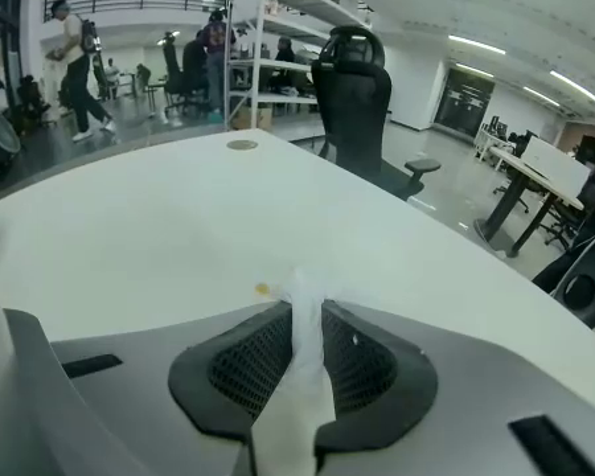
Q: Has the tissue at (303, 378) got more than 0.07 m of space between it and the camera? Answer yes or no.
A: yes
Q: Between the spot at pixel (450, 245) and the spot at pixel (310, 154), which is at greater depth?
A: the spot at pixel (310, 154)
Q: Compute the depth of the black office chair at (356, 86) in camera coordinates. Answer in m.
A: 0.546 m
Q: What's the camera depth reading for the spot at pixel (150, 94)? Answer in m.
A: 2.410 m
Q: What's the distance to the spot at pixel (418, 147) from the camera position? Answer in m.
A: 3.517 m
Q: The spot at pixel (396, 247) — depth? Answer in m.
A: 0.181 m
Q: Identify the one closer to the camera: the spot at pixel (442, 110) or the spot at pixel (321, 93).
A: the spot at pixel (321, 93)
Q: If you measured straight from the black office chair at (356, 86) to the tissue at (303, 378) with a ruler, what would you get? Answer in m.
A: 0.766 m
